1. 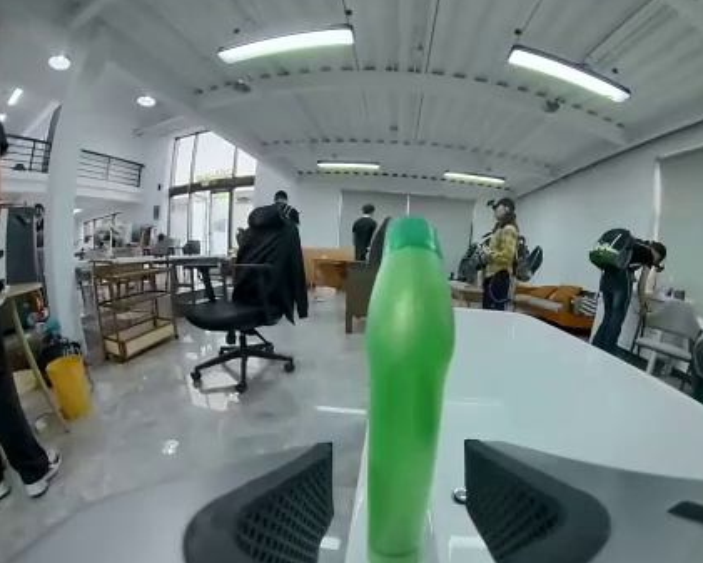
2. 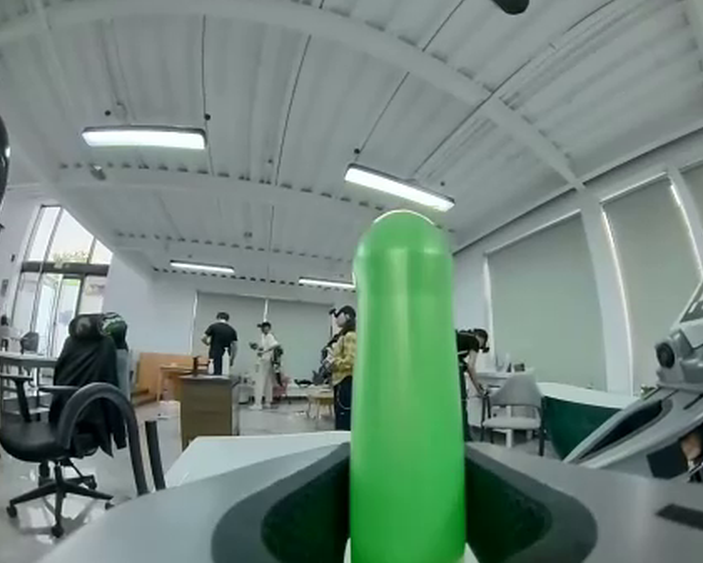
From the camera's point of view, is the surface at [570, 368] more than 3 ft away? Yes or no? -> yes
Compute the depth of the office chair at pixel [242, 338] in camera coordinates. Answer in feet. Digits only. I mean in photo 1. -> 5.4
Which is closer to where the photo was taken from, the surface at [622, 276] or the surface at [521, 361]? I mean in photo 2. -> surface at [622, 276]
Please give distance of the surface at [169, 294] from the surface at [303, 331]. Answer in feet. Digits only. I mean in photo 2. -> 9.5
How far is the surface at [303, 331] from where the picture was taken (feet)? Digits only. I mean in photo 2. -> 16.9
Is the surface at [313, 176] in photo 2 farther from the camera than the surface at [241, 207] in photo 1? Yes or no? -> no
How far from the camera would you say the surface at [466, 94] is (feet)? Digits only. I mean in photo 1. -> 7.6
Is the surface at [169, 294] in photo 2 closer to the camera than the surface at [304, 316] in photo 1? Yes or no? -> no
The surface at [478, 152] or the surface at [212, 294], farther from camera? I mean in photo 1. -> surface at [478, 152]
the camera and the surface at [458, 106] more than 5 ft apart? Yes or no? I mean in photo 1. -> yes
